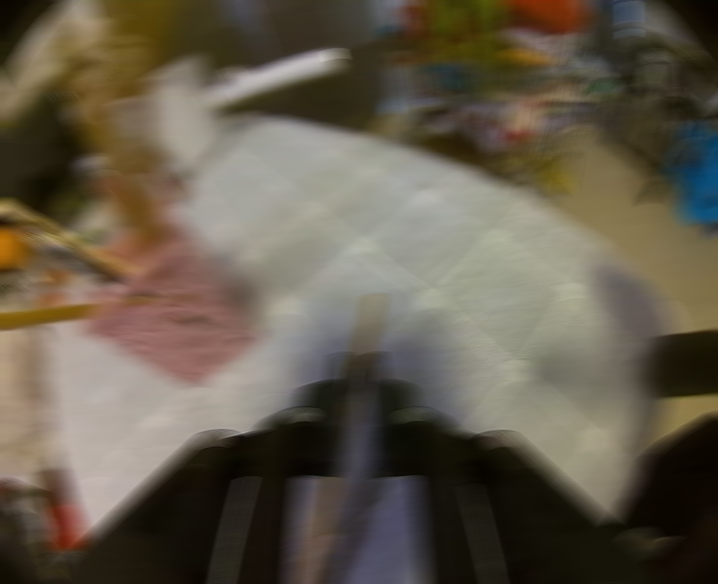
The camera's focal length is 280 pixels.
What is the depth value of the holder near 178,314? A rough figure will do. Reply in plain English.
Approximately 117 mm.
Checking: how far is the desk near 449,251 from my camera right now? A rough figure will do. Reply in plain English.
Maybe 197 mm.
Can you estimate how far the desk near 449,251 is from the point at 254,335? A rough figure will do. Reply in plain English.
It's about 148 mm.
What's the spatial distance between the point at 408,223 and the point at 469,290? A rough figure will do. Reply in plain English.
roughly 77 mm
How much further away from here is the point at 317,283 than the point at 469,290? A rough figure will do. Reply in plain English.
The point at 317,283 is 27 mm farther back.
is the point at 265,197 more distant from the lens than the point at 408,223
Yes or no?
Yes.
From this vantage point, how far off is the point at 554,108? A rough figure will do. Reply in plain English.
About 296 mm from the camera.
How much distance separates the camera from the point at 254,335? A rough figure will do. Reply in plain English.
Its depth is about 166 mm.
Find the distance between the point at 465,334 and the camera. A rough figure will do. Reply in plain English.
Estimated at 162 mm.
